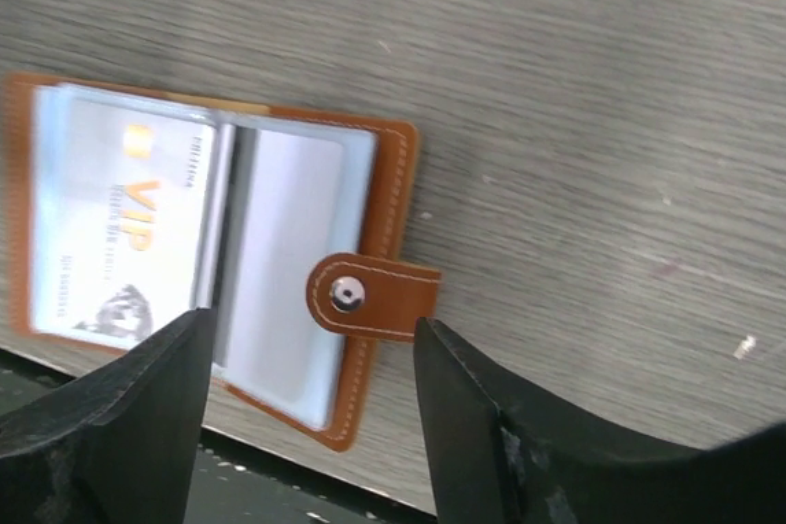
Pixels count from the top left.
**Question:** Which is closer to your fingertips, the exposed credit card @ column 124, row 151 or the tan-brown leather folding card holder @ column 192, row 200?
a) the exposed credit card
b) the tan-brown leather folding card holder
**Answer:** b)

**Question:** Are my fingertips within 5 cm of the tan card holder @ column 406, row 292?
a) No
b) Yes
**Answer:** b)

